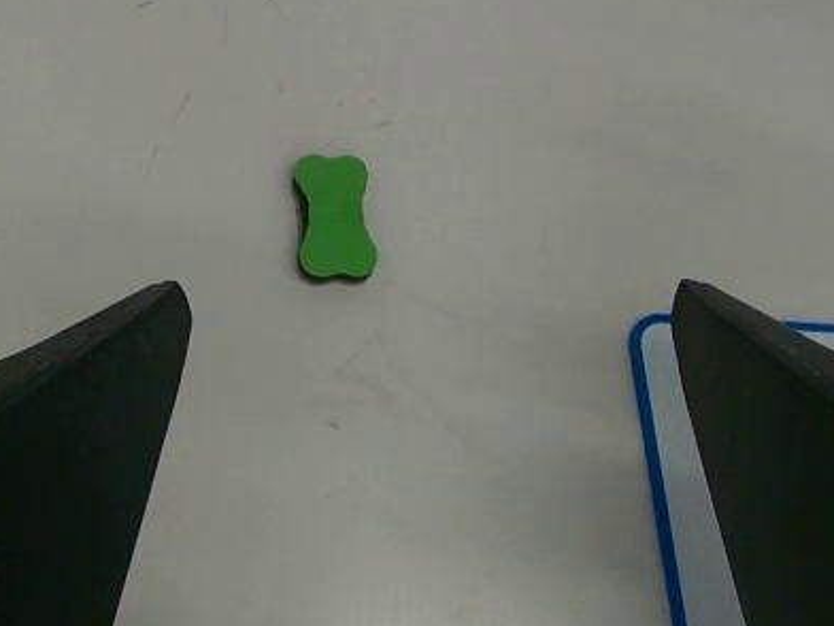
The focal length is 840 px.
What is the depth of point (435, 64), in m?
0.533
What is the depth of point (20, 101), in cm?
45.0
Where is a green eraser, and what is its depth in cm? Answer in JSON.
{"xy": [330, 182], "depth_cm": 45.3}
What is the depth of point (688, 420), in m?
0.451
